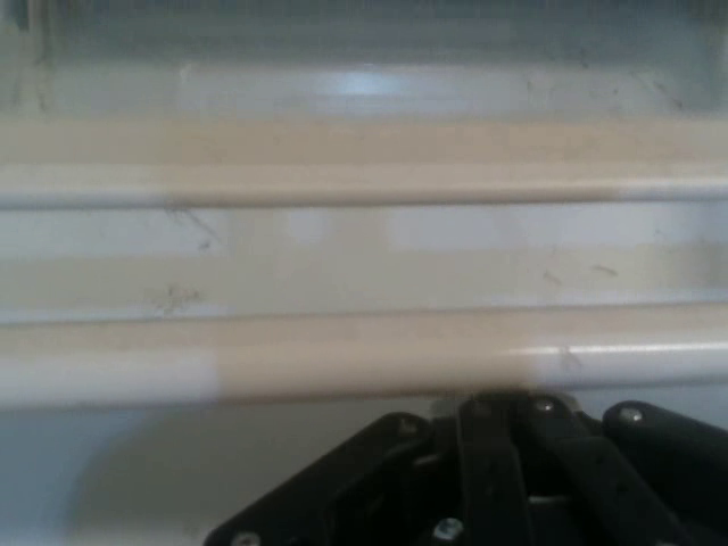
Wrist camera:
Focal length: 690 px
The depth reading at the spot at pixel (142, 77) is 13.5 inches.
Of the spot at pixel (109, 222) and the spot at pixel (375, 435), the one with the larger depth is the spot at pixel (109, 222).
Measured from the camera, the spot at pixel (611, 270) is 12.3 inches away.
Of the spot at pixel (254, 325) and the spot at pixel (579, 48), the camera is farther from the spot at pixel (579, 48).
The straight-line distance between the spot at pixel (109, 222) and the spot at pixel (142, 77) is 3.3 inches.
